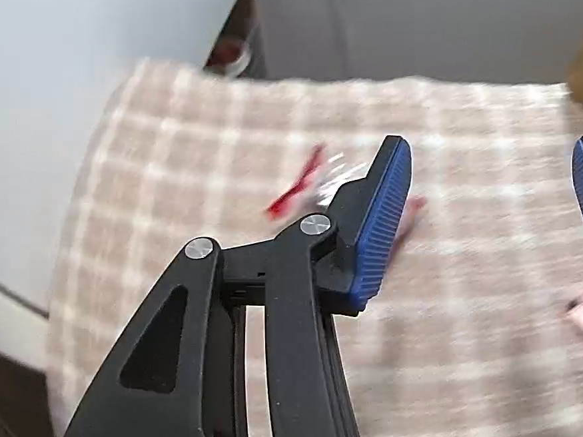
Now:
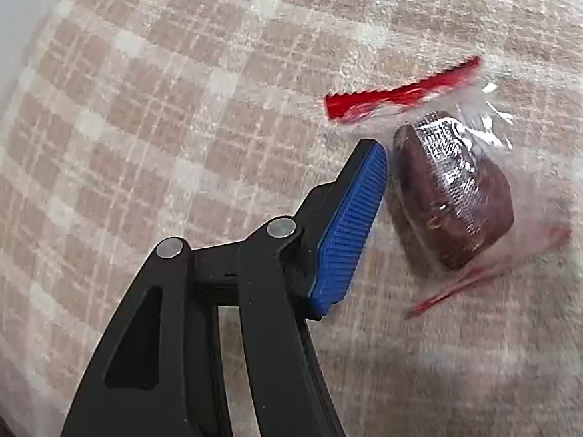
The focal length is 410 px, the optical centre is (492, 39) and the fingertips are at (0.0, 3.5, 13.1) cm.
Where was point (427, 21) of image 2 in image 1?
[327, 124]
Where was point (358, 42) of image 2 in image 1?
[290, 144]
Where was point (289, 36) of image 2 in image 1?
[250, 149]
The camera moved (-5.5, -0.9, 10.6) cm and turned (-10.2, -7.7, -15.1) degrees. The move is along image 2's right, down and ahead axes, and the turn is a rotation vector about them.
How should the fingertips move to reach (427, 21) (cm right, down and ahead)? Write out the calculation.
Match in image 1: (327, 124)
Lens distortion: too large to triangulate
Depth ≈ 16.9 cm
Right of the camera = (x − centre x) × depth ÷ focal length = (427 − 492) × 16.9 ÷ 410 = -2.7 cm
Down from the camera = (y − centre y) × depth ÷ focal length = (21 − 39) × 16.9 ÷ 410 = -0.7 cm
Offset = (right, down, depth) − fingertips = (-2.7, -0.7, 16.9) − (0.0, 3.5, 13.1) = (-2.7, -4.2, 3.8) cm
Between the fingers? no
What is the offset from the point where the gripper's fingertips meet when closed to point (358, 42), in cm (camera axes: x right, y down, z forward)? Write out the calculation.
Match in image 1: (290, 144)
Lens distortion: too large to triangulate
Depth ≈ 15.4 cm
Right of the camera ≈ -5.2 cm
Down from the camera ≈ 0.1 cm
Offset = (right, down, depth) − fingertips = (-5.2, 0.1, 15.4) − (0.0, 3.5, 13.1) = (-5.2, -3.4, 2.3) cm
Between the fingers? no
